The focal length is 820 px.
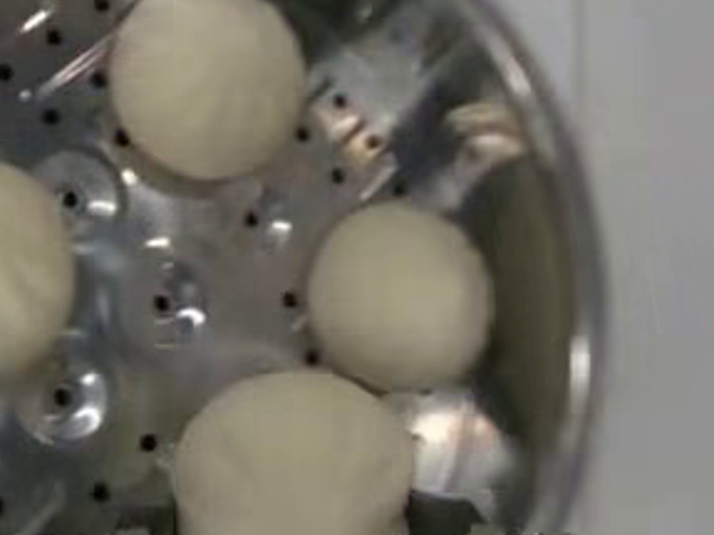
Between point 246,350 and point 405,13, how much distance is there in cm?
14.6

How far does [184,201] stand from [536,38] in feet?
1.239

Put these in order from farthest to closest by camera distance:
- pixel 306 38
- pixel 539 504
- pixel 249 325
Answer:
pixel 306 38 > pixel 249 325 > pixel 539 504

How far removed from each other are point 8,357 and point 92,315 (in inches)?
2.07

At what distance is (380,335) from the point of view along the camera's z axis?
310mm

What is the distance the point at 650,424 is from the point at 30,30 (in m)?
0.425

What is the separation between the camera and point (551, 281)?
0.321m

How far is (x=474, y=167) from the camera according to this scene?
0.346 m

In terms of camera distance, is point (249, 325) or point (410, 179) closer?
point (249, 325)

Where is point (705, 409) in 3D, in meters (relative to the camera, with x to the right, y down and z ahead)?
(0.202, 0.085, 0.500)

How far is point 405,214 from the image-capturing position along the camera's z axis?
330 mm

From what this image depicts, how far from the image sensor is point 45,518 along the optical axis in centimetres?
26.9

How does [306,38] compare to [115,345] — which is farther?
[306,38]

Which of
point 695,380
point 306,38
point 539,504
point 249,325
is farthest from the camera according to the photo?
point 695,380

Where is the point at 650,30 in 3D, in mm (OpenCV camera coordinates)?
(191, -155, 578)

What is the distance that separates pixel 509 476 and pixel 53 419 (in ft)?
0.552

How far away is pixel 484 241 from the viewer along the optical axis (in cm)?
34.5

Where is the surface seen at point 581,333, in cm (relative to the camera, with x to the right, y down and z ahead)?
(8.0, 2.4, 30.6)

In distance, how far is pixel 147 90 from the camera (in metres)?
0.293

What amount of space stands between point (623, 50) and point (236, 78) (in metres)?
0.386

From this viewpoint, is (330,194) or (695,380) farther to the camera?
(695,380)

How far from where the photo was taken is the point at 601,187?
1.960ft

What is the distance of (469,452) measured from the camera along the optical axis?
32.8 cm
